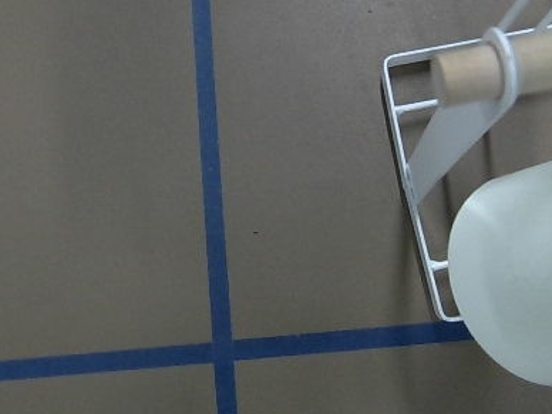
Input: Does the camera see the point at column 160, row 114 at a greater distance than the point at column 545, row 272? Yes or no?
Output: Yes.
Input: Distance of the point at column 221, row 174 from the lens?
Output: Depth: 33.7 centimeters.
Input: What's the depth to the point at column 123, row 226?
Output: Somewhere near 33.8 centimeters.
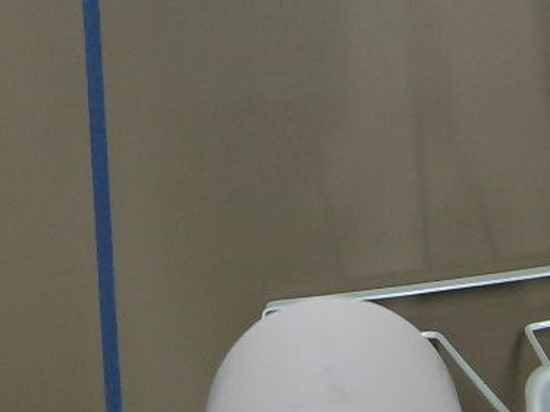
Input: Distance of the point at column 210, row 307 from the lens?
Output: Depth: 39.0 centimeters.
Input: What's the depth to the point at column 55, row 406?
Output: Somewhere near 40.7 centimeters.
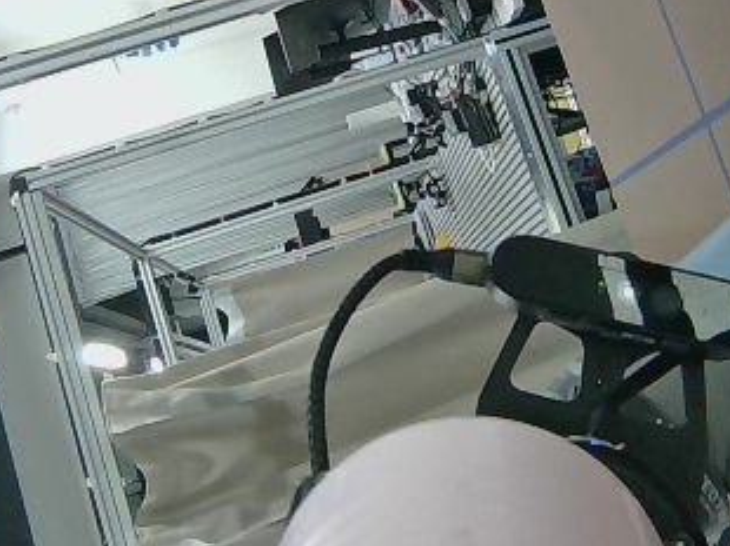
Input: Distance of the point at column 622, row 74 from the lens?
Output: Depth: 121.9 centimeters.
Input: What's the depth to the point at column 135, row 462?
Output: Somewhere near 194.8 centimeters.
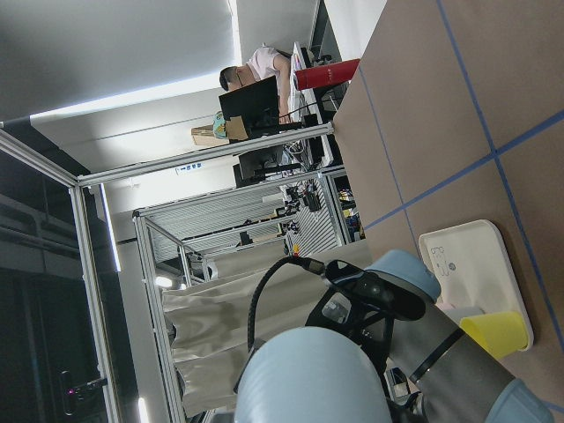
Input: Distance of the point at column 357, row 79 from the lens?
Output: Depth: 112.4 centimeters.
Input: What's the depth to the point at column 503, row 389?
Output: Somewhere near 40.7 centimeters.
